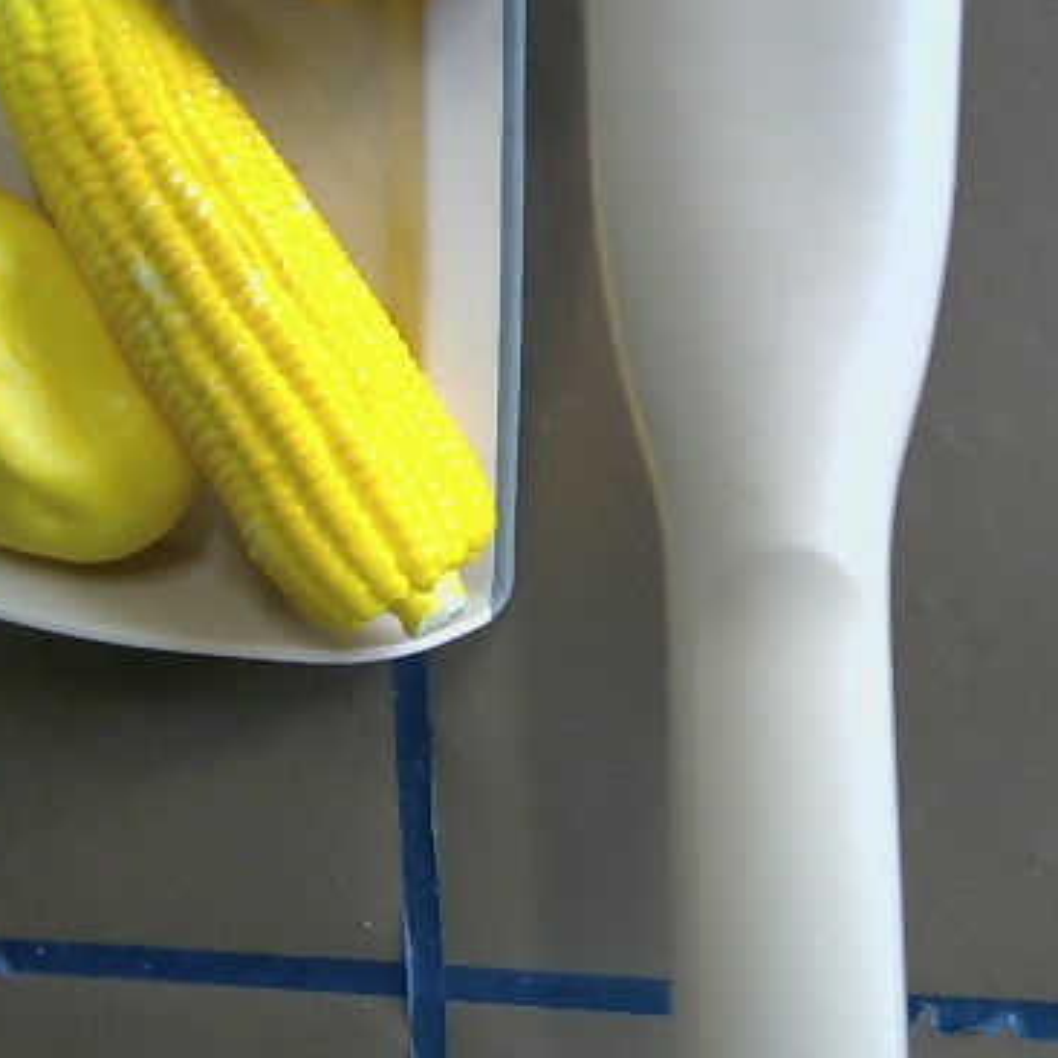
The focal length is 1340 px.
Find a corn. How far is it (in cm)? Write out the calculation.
Position in the image: (244, 319)
Endpoints: (103, 305), (296, 183)
Apparent size = √((296 - 103)² + (305 - 183)²) = 228 px
Real size ≈ 4.8 cm
Distance = focal length · real size / apparent size = 1340 · 4.8 / 228 = 28.2 cm
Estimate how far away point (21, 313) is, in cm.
28.7
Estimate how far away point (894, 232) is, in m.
0.125
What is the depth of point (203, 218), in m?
0.278
